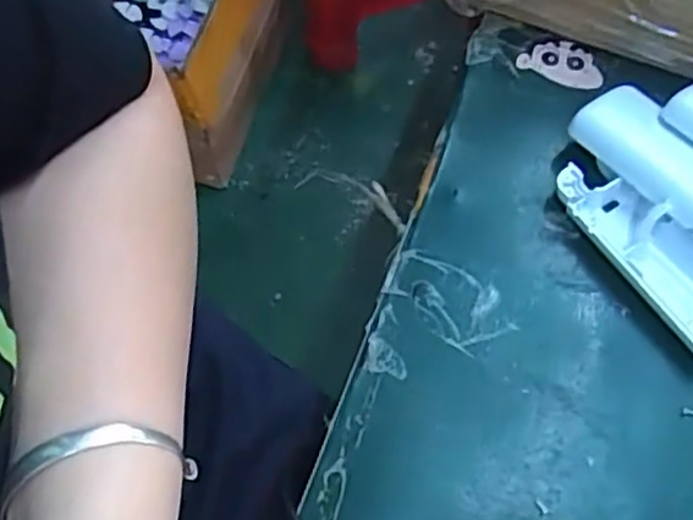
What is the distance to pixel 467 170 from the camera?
13.07 inches

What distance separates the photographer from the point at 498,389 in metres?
0.30

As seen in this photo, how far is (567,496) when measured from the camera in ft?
0.91

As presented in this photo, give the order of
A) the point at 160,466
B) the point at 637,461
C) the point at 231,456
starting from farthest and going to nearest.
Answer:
1. the point at 231,456
2. the point at 637,461
3. the point at 160,466

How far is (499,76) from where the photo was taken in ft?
1.16

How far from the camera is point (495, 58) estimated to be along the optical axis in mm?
357

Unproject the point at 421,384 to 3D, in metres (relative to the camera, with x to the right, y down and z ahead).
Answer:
(0.029, 0.048, 0.298)

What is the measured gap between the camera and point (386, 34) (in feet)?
4.04

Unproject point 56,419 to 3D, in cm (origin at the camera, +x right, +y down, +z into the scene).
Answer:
(-9.6, 5.2, 25.8)

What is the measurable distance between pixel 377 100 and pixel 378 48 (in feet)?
0.28

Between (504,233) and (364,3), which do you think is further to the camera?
(364,3)

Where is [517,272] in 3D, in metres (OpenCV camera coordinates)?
(0.071, 0.005, 0.313)

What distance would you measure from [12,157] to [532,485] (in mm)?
225

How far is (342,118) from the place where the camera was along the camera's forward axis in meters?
1.21

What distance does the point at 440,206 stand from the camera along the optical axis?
325 millimetres

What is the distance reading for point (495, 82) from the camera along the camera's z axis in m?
0.35

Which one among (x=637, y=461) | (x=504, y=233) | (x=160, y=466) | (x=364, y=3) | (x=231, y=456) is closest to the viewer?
(x=160, y=466)

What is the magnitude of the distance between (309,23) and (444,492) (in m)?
1.01

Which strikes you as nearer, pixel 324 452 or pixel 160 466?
pixel 160 466

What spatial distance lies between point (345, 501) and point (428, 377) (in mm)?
56

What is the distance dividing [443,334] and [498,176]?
0.08 m

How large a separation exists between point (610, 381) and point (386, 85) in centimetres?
101.1

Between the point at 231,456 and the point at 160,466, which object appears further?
the point at 231,456
